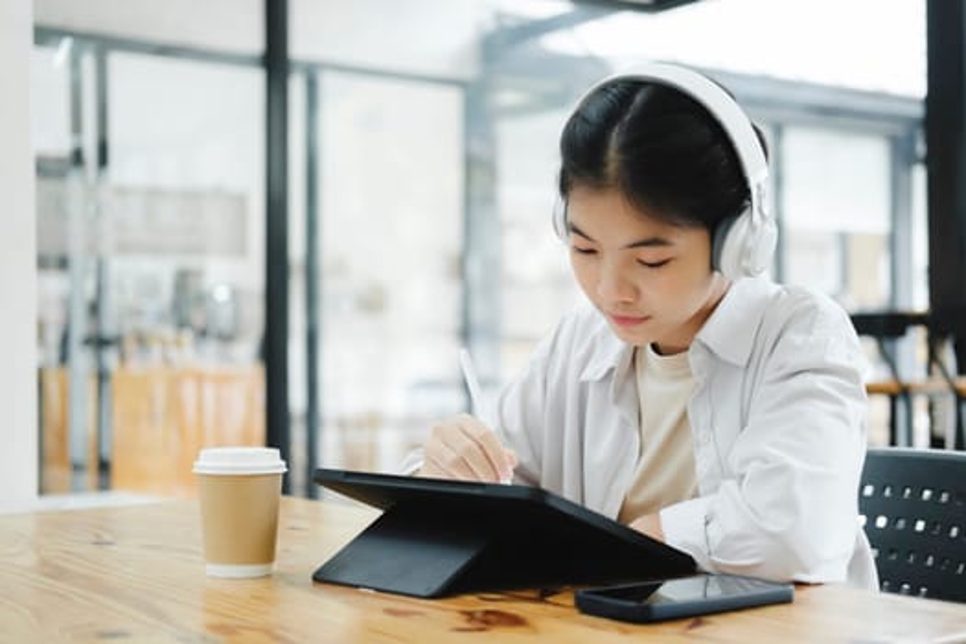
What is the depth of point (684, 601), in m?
1.495
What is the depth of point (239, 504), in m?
1.668
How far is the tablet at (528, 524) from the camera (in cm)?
161.4
